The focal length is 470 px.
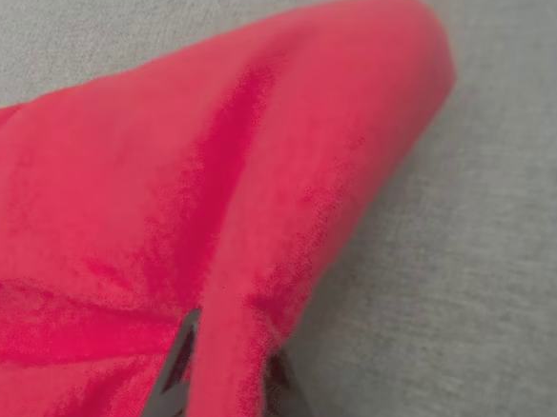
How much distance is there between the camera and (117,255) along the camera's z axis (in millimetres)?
102

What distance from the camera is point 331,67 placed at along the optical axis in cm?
9.0

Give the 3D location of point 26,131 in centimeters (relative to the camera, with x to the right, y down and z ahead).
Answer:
(-7.6, -2.3, 13.4)

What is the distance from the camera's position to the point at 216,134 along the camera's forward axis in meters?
0.098

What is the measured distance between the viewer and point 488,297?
79 millimetres

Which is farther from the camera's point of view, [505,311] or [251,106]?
[251,106]

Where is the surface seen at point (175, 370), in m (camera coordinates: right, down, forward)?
(-0.017, 0.027, 0.074)

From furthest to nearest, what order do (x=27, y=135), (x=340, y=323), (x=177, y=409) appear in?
(x=27, y=135) > (x=340, y=323) > (x=177, y=409)

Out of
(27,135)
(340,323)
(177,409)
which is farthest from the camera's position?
(27,135)

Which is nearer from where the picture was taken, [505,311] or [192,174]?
[505,311]

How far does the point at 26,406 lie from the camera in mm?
98

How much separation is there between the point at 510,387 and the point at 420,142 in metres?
0.047

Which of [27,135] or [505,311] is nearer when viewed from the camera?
[505,311]

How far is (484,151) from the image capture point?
0.090 metres

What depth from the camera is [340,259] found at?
93 millimetres

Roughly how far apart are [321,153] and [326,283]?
1.01 inches

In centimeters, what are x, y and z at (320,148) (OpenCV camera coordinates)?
(0.7, -1.0, 8.5)

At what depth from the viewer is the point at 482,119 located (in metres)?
0.093

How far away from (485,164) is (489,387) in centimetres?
3.8

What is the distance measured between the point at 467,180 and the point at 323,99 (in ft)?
0.097

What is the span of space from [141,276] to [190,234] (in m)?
0.014

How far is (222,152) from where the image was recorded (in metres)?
0.098
